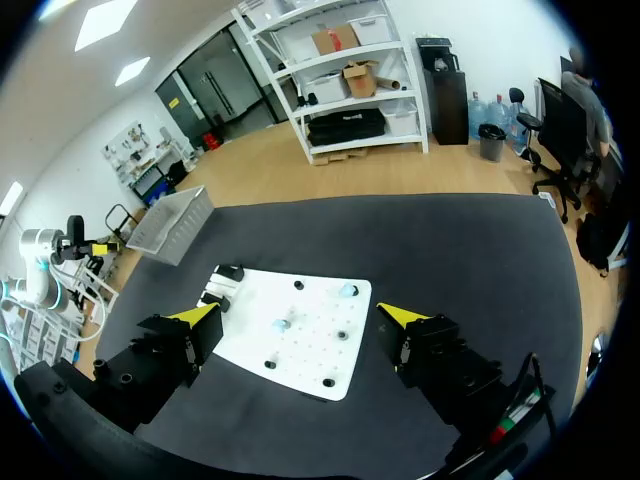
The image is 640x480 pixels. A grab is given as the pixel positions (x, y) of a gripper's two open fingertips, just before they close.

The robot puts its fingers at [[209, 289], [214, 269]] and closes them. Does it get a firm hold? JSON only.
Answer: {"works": false, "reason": "misses"}

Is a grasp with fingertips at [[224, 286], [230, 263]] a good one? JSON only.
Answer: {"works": true}

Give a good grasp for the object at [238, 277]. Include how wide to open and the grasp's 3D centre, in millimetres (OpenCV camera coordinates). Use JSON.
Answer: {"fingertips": [[227, 284], [234, 264]], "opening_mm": 44, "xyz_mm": [-138, 75, 366]}

